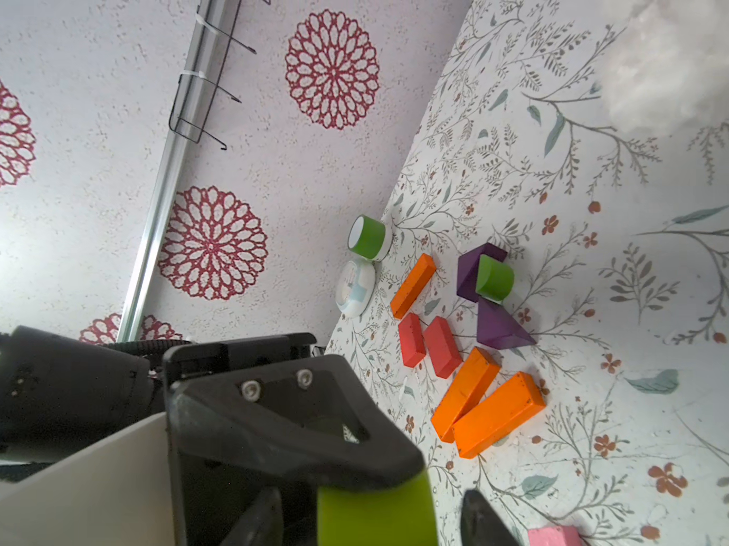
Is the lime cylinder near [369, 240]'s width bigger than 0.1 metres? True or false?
false
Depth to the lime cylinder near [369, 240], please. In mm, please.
589
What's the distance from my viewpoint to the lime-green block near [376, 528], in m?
0.085
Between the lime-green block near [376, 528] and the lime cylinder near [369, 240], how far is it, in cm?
52.8
